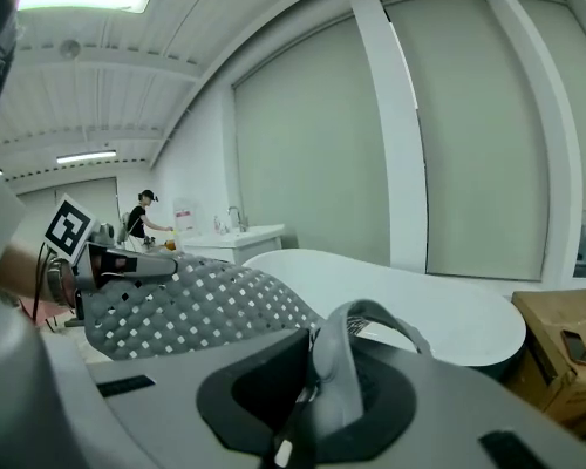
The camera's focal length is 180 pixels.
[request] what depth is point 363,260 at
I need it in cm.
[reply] The camera is 117.5 cm from point 363,260.
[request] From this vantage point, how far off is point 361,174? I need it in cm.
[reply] Estimated at 108.3 cm.
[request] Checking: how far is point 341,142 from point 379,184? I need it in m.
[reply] They're about 0.401 m apart.
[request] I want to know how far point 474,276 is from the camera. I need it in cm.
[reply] Around 71.8 cm.
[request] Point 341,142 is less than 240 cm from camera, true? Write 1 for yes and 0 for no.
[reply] 1
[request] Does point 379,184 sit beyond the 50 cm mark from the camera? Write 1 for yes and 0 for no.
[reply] 1
